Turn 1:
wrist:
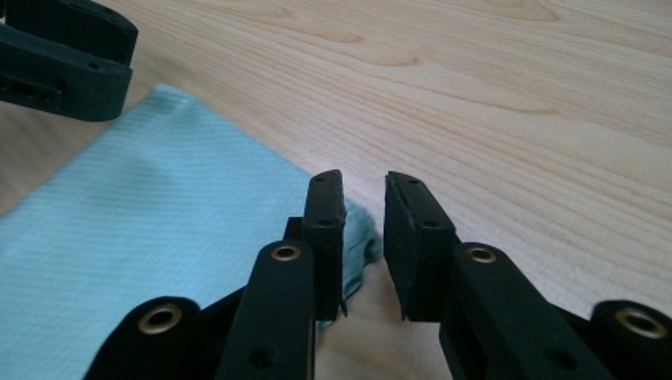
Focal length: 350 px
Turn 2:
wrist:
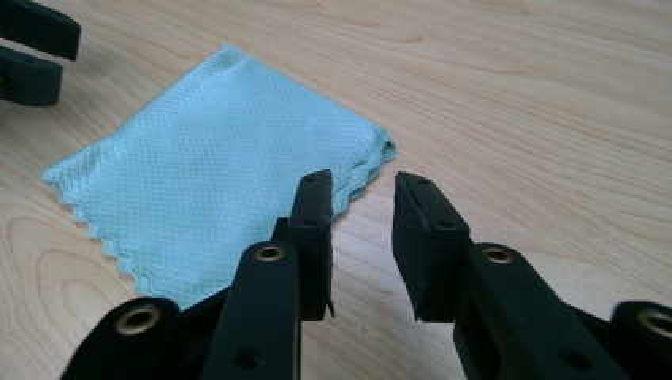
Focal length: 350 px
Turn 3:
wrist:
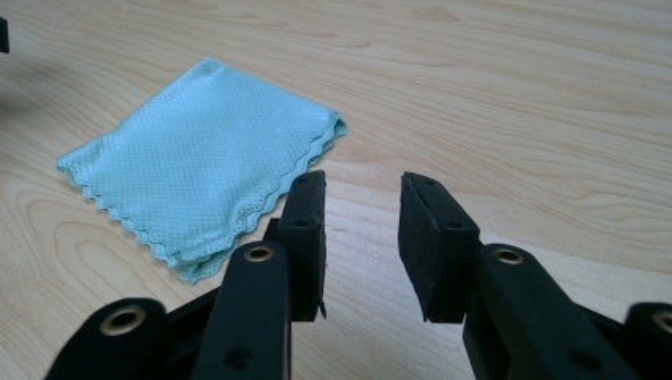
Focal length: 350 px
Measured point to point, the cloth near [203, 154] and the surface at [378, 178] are 4.0 inches apart.
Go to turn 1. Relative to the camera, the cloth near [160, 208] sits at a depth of 5.4 inches.
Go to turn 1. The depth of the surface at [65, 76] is 4.3 inches.
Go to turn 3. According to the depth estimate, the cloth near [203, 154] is 7.9 inches from the camera.
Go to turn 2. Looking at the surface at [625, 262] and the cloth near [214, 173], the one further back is the cloth near [214, 173].
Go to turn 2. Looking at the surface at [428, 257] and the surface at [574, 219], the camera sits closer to the surface at [428, 257].
